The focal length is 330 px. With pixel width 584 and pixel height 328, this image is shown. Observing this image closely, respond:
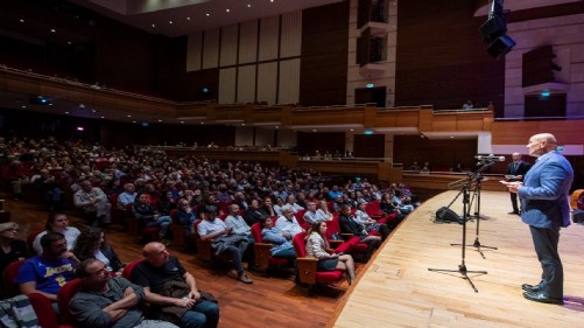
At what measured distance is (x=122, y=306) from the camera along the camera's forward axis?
238cm

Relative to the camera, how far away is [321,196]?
7.86m

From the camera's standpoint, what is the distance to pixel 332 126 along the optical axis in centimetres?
1409

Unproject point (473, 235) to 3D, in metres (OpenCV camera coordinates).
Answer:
(2.53, 0.99, 4.44)

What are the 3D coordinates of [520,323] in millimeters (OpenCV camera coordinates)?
(1520, 1061, 2112)

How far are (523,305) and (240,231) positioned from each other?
3716 millimetres

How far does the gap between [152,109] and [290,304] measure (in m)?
15.9

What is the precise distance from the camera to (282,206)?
22.1 ft

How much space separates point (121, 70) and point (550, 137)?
2108 centimetres

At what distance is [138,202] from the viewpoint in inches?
231

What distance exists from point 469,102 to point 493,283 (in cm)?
1095

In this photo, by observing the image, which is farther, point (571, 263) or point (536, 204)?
point (571, 263)

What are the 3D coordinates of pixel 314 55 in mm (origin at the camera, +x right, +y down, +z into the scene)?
(1130, -5304, 16175)

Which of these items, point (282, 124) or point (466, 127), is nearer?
point (466, 127)

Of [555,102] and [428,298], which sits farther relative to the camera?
[555,102]

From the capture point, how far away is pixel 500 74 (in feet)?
38.4

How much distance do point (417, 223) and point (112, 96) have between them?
593 inches

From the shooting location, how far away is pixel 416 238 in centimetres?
432

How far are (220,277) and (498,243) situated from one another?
360 centimetres

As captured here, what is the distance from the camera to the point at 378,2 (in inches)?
557

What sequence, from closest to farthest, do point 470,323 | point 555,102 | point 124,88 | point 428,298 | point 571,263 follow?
1. point 470,323
2. point 428,298
3. point 571,263
4. point 555,102
5. point 124,88

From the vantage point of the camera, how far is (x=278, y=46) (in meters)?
17.3

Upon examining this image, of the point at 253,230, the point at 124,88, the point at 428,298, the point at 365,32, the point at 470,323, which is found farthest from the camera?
the point at 124,88
